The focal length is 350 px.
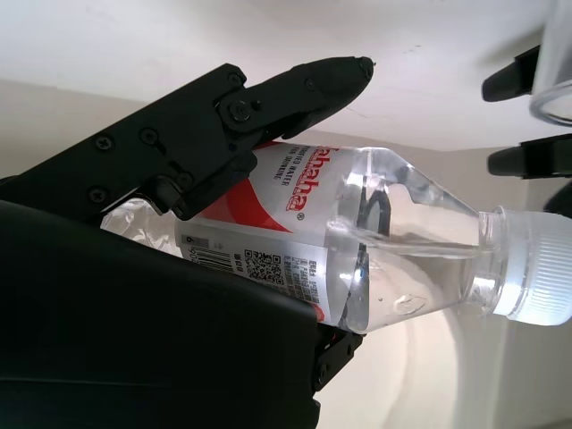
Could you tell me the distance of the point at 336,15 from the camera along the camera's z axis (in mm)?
219
